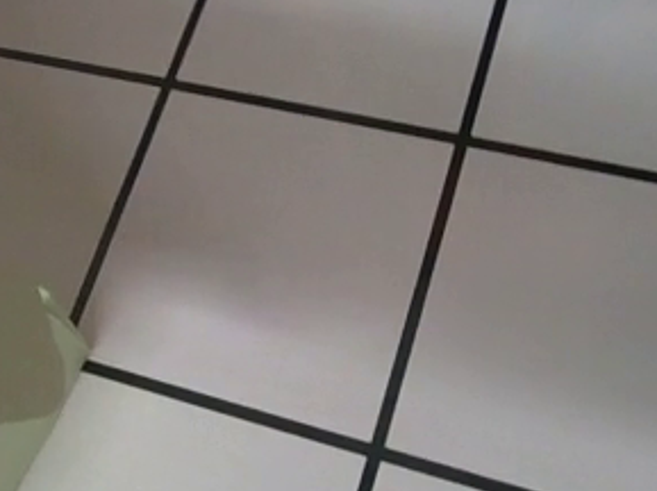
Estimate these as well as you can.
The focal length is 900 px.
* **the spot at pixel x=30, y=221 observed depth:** 287 mm
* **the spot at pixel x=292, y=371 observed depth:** 260 mm
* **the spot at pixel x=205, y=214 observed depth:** 283 mm
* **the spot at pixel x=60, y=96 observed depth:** 306 mm
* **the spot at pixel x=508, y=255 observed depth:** 269 mm
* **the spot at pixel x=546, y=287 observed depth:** 264 mm
